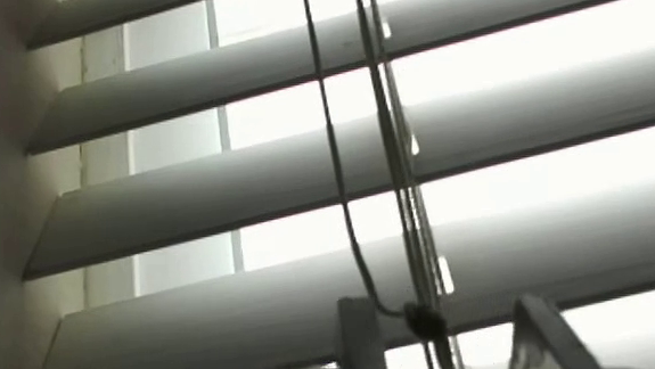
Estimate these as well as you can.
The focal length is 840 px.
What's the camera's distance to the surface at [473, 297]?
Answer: 209 millimetres
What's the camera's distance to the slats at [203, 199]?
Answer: 241 millimetres
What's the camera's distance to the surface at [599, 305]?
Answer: 211 millimetres
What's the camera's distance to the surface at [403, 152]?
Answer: 230 millimetres
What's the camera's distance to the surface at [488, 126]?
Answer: 236 millimetres
